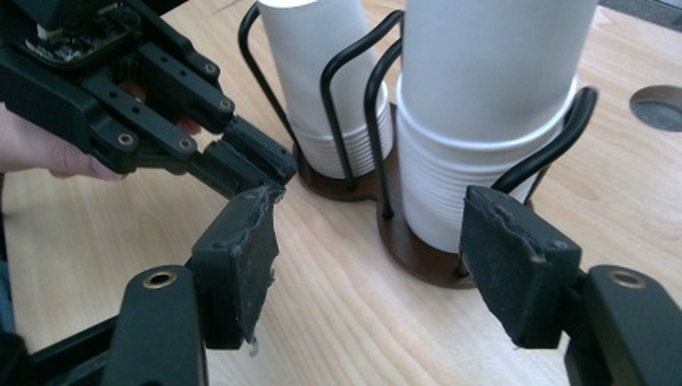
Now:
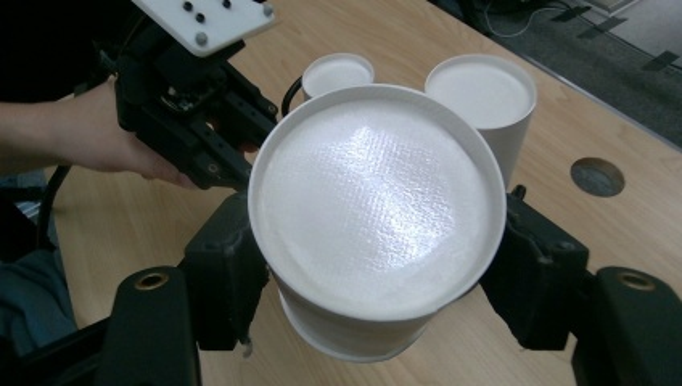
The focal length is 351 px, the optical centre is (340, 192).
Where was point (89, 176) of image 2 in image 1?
[47, 174]
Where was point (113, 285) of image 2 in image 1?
[65, 297]
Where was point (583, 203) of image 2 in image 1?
[654, 142]
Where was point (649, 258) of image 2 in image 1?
out of view
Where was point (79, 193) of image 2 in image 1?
[35, 194]
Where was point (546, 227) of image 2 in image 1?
on the gripper
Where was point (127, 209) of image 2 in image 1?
[86, 207]
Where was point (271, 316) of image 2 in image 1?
hidden
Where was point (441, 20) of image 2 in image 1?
out of view
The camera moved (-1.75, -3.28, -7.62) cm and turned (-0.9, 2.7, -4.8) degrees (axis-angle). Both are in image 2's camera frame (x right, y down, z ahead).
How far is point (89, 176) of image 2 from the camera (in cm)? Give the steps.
In image 1: (47, 174)
Lens distortion: small
Corrected for the turn = (47, 174) rotated by (0.9, -2.7, 4.8) degrees = (20, 141)
Disparity in x = 20 − 89 = -69 px
Pixels from centre = 20 − 340 = -320 px
Depth = (focal length × move right − pixels from centre × move ahead) ÷ disparity = (351 × (-1.75) − (-320) × (-7.62)) ÷ (-69) = (-614.25 − 2438.4) ÷ (-69) = -3052.65 ÷ (-69) = 44.2 cm
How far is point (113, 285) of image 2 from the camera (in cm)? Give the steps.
In image 1: (65, 297)
Lens distortion: small
Corrected for the turn = (65, 297) rotated by (0.9, -2.7, 4.8) degrees = (30, 270)
Disparity in x = 30 − 113 = -83 px
Pixels from centre = 30 − 340 = -310 px
Depth = (focal length × move right − pixels from centre × move ahead) ÷ disparity = (351 × (-1.75) − (-310) × (-7.62)) ÷ (-83) = (-614.25 − 2362.2) ÷ (-83) = -2976.45 ÷ (-83) = 35.9 cm
